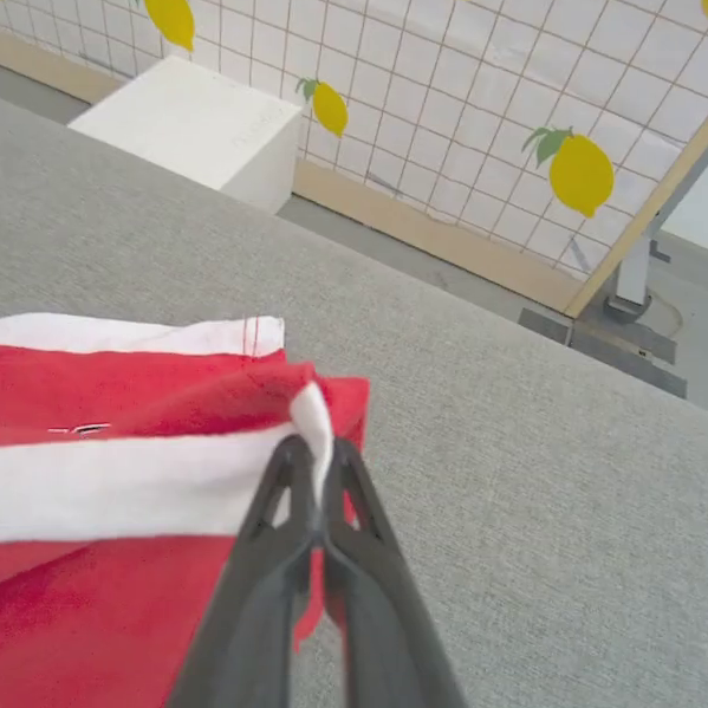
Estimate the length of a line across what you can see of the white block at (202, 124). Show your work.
True span ≈ 25.3 cm
Opposite edges: (119, 89), (294, 163)
Apparent span = √((294 - 119)² + (163 - 89)²) = 190 px
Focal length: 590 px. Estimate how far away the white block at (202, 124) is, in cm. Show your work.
Distance from the camera = focal length · true span / apparent span = 590 · 25.3 / 190 = 78.6 cm
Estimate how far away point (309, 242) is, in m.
0.35
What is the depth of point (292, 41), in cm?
73.8
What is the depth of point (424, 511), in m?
0.25
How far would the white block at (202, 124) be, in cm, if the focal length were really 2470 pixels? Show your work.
Distance from the camera = focal length · true span / apparent span = 2470 · 25.3 / 190 = 328.9 cm
